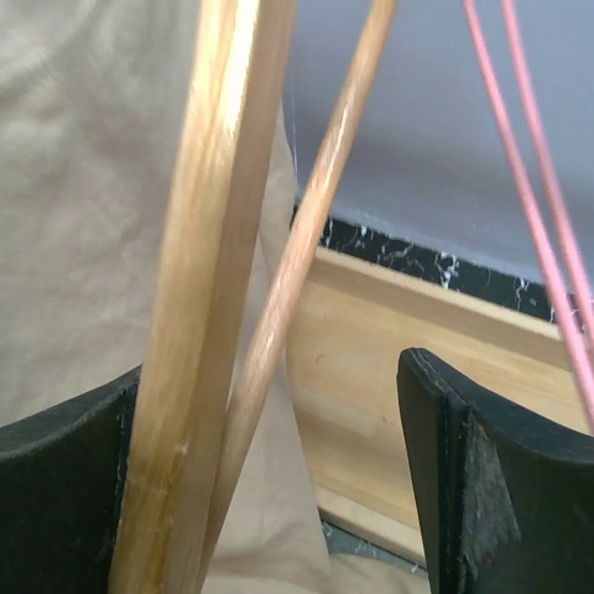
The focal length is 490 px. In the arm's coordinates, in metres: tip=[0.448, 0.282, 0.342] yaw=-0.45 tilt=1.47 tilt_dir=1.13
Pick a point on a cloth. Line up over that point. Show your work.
Cloth: at (53, 98)
Where the gripper would land: (293, 356)
Offset right in the picture ≈ -0.081 m
Offset up in the picture ≈ 0.085 m
Picture right, in the arm's axes = (cos(yaw), sin(yaw)) = (cos(-0.45), sin(-0.45)) = (0.900, -0.435)
Picture up, in the arm's axes = (-sin(yaw), cos(yaw)) = (0.435, 0.900)
Move = offset right · picture right + offset up · picture up = -0.081 · (0.900, -0.435) + 0.085 · (0.435, 0.900) = (-0.036, 0.112) m
Goal = tip + move = (0.448, 0.282) + (-0.036, 0.112) = (0.412, 0.394) m
Distance to move = √((-0.036)² + 0.112²) = 0.118 m
Lined up to begin with (within 0.02 m)? 0.118 ≥ 0.02, so no
